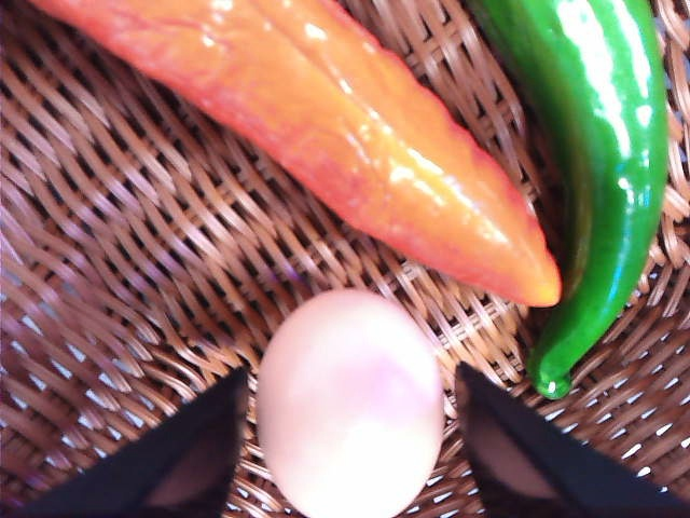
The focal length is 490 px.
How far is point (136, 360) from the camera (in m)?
0.131
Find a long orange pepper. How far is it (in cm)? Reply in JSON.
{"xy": [334, 140], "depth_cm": 9.0}
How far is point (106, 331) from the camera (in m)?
0.126
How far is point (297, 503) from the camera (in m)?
0.109
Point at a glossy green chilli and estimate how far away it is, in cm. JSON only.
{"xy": [604, 162], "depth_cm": 10.0}
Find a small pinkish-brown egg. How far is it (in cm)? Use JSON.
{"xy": [350, 401], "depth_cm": 10.0}
